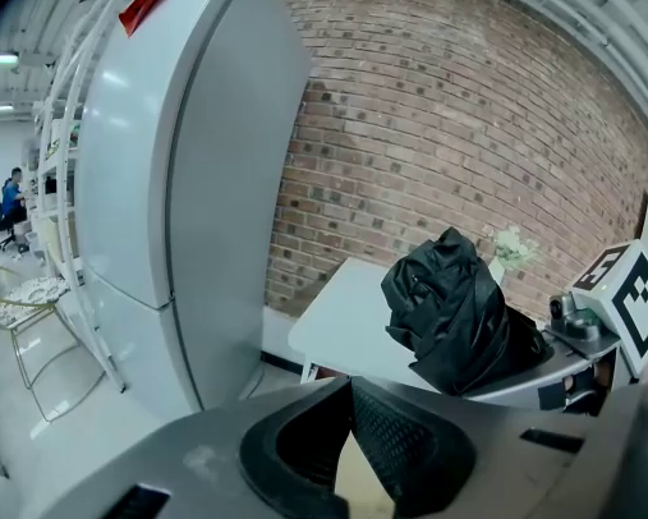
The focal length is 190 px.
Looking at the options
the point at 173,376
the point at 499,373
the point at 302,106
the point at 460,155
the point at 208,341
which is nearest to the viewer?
the point at 499,373

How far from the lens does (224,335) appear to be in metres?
0.63

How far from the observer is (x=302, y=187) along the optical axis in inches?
31.92

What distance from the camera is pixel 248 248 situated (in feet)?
2.22

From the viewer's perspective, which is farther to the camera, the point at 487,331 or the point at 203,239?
the point at 203,239

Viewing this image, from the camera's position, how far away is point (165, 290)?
356mm

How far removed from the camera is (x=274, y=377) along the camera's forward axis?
94.4 cm

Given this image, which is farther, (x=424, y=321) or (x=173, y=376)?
(x=173, y=376)

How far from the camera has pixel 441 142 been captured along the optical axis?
63.1 centimetres

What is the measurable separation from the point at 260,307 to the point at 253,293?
132 millimetres

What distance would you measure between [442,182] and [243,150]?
2.309 feet

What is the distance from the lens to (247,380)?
34.64 inches

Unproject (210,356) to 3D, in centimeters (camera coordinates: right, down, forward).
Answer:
(-38.7, 31.0, 55.6)

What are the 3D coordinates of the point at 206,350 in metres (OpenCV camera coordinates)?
(-0.382, 0.280, 0.533)

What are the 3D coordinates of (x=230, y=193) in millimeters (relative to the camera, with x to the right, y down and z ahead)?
(-255, -182, 505)

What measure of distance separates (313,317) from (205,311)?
0.37 meters

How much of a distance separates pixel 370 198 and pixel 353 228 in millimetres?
137

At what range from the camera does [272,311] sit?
3.218ft

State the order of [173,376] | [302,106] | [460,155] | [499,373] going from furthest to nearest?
[302,106], [460,155], [173,376], [499,373]

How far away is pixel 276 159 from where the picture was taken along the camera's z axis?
26.64 inches

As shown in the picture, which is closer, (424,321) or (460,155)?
(424,321)

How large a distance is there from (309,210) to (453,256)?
75.2 centimetres

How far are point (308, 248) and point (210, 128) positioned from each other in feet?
1.93
